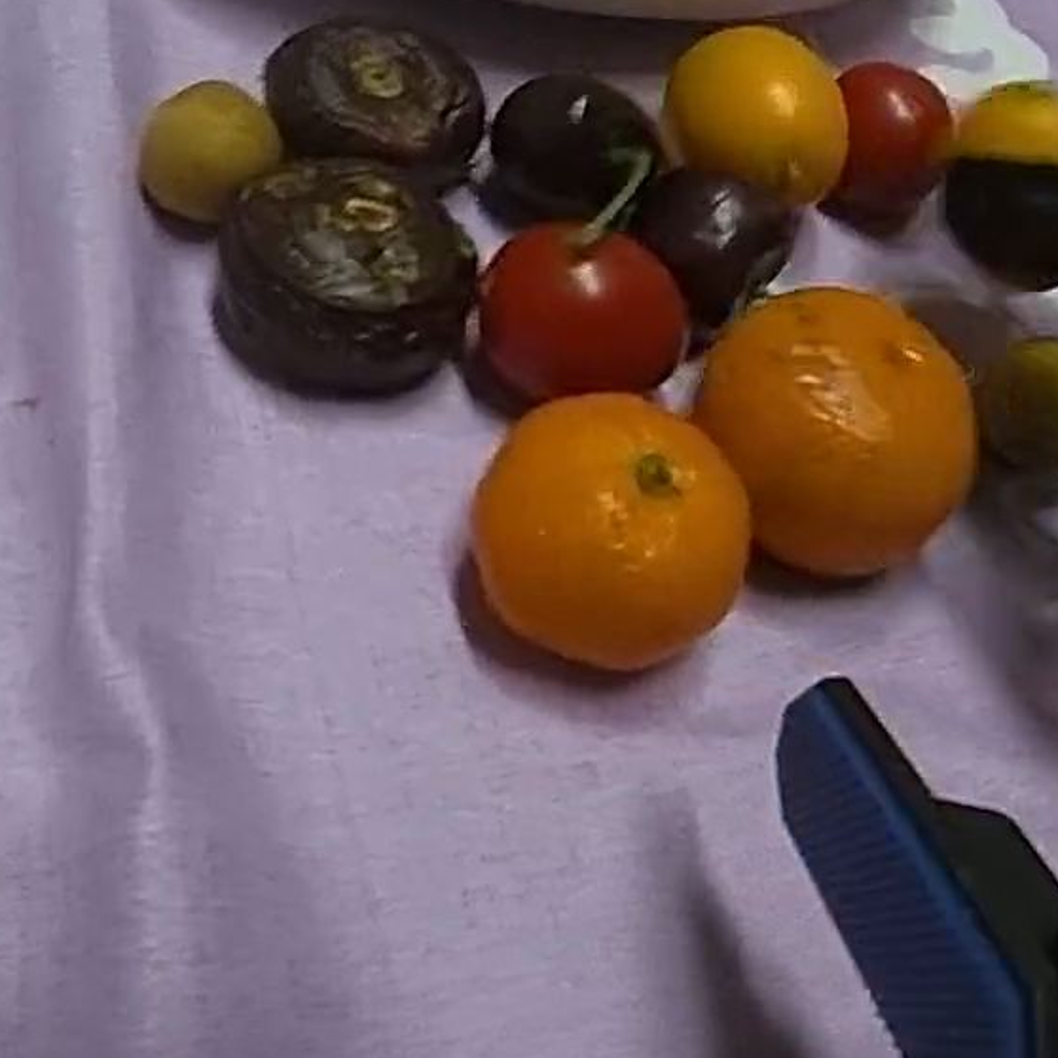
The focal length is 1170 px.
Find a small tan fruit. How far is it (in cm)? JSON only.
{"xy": [211, 148], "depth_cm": 18.8}
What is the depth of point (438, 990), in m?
0.122
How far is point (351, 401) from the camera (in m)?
0.179
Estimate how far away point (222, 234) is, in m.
0.179
